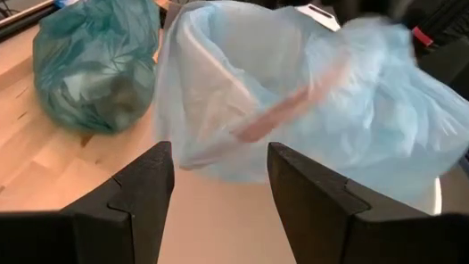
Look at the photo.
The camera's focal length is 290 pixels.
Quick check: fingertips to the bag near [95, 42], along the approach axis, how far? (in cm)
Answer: 29.3 centimetres
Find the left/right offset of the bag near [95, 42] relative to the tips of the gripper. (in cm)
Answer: 14.4 centimetres to the left
